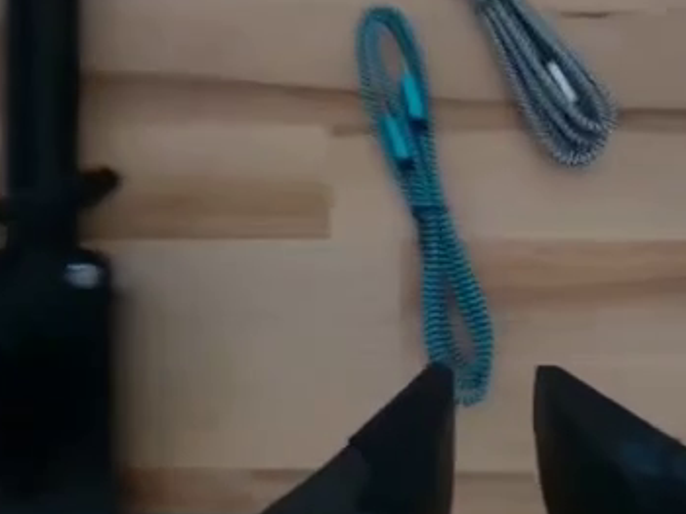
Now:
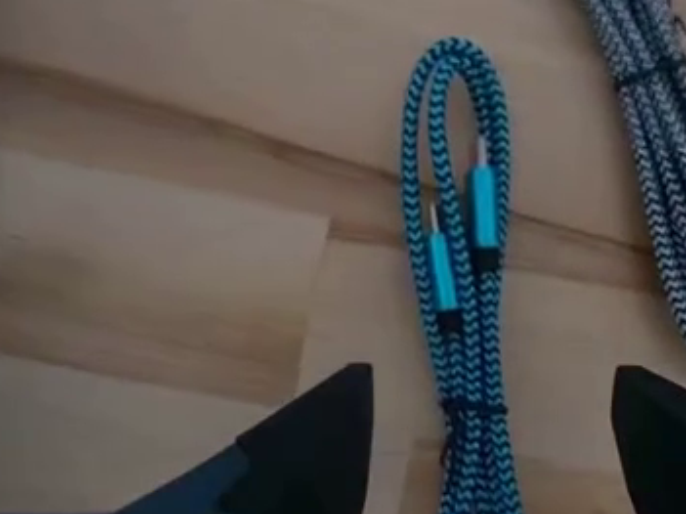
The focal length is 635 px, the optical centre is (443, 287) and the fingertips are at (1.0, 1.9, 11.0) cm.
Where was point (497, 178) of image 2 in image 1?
[419, 80]
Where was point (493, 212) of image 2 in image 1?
[419, 100]
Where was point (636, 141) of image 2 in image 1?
[495, 41]
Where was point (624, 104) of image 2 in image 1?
[484, 21]
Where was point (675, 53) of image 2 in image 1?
out of view
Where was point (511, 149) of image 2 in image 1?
[425, 62]
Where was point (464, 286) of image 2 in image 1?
[410, 143]
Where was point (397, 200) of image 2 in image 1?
[363, 106]
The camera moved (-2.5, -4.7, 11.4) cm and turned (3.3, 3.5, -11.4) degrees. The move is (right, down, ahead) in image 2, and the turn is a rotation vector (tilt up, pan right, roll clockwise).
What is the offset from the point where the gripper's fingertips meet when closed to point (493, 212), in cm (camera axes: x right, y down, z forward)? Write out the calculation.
In image 1: (419, 100)
Lens distortion: small
Without the rotation = (419, 100) rotated by (-3.3, -3.5, 11.4) degrees = (414, 134)
Parallax in x = 414 - 493 = -79 px
Pixels from centre = 414 - 443 = -29 px
Depth = (focal length × move right - pixels from centre × move ahead) / parallax = (635 × (-2.5) - (-29) × 11.4) / (-79) = (-1587.5 - (-330.6)) / (-79) = -1256.9 / (-79) = 15.9 cm
Right of the camera = (x - centre x) × depth / focal length = (493 - 443) × 15.9 / 635 = 1.3 cm
Down from the camera = (y - centre y) × depth / focal length = (212 - 287) × 15.9 / 635 = -1.9 cm
From the fingertips = (right, down, depth) - fingertips = (1.3, -1.9, 15.9) - (1.0, 1.9, 11.0) = (0.3, -3.8, 4.9) cm
Between the fingers? no
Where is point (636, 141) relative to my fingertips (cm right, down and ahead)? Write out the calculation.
In image 1: (495, 41)
Lens distortion: small
Without the rotation = (495, 41) rotated by (-3.3, -3.5, 11.4) degrees = (498, 94)
Parallax in x = 498 - 636 = -138 px
Pixels from centre = 498 - 443 = 55 px
Depth = (focal length × move right - pixels from centre × move ahead) / parallax = (635 × (-2.5) - 55 × 11.4) / (-138) = (-1587.5 - 627) / (-138) = -2214.5 / (-138) = 16.0 cm
Right of the camera = (x - centre x) × depth / focal length = (636 - 443) × 16.0 / 635 = 4.9 cm
Down from the camera = (y - centre y) × depth / focal length = (141 - 287) × 16.0 / 635 = -3.7 cm
From the fingertips = (right, down, depth) - fingertips = (4.9, -3.7, 16.0) - (1.0, 1.9, 11.0) = (3.9, -5.6, 5.0) cm
Between the fingers? no
